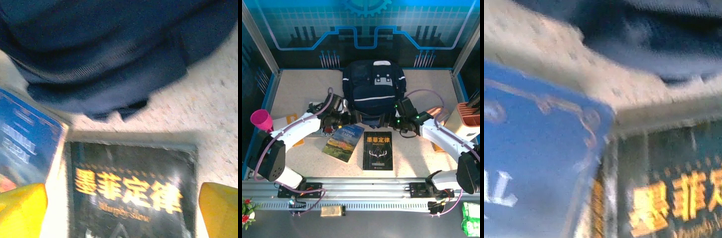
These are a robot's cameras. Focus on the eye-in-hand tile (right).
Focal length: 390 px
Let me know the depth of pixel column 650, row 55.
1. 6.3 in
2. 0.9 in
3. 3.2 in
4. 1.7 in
1. 6.3 in

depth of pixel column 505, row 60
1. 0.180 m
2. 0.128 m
1. 0.180 m

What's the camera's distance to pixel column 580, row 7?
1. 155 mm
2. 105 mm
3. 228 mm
1. 155 mm

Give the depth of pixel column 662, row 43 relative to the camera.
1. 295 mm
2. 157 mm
2. 157 mm

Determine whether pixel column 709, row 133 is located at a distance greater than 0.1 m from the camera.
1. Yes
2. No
1. Yes

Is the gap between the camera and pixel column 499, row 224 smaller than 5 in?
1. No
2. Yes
1. No

